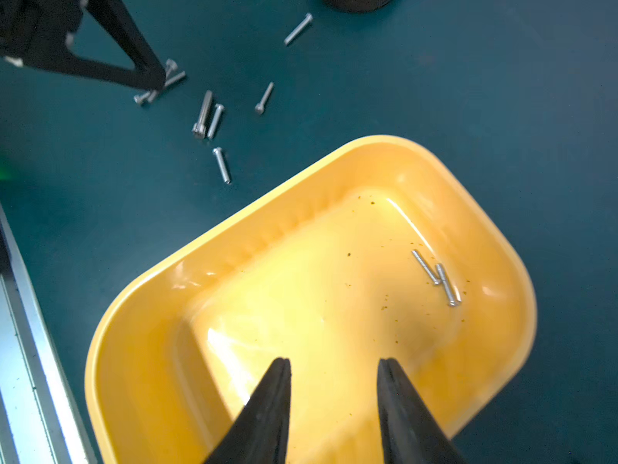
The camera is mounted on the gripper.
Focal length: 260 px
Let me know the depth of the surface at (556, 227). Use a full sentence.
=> The range from the camera to the surface at (556, 227) is 0.234 m.
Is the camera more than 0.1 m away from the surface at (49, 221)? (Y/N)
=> Y
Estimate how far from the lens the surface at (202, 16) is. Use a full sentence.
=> The surface at (202, 16) is at a depth of 0.323 m.
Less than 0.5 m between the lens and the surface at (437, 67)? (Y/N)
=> Y
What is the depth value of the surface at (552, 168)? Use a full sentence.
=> In camera coordinates, the surface at (552, 168) has a depth of 0.252 m.
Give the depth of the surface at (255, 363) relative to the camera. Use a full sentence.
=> The surface at (255, 363) lies at roughly 0.209 m from the camera.
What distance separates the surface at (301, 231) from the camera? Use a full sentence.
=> The surface at (301, 231) sits 0.234 m from the camera.
